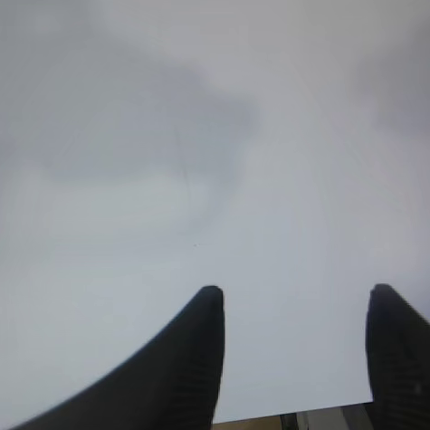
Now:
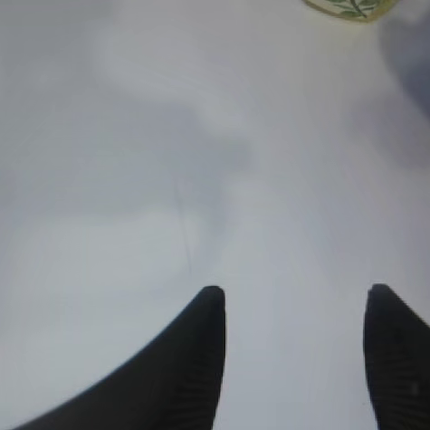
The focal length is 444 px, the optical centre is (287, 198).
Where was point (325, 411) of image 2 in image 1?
[324, 348]
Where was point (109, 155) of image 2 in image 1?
[93, 83]
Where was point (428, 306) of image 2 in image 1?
out of view
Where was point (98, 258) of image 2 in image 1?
[88, 195]
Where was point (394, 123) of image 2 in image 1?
[403, 49]
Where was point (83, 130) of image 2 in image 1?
[64, 56]
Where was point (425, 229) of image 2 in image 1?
out of view
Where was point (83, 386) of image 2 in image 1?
[80, 323]
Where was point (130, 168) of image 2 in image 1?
[117, 99]
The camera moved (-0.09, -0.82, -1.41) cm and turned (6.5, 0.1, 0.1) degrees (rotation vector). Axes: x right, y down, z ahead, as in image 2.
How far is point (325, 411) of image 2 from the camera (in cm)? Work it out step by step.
Match in image 1: (324, 348)
Lens distortion: small
Without the rotation = (324, 348) rotated by (-6.5, -0.1, -0.1) degrees = (325, 407)
Parallax in y = 407 - 411 = -4 px, too small to triangulate
Depth by eye ≈ 27.4 cm
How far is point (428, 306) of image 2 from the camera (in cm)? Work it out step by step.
Match in image 1: out of view, so can't triangulate
Depth by eye ≈ 27.5 cm
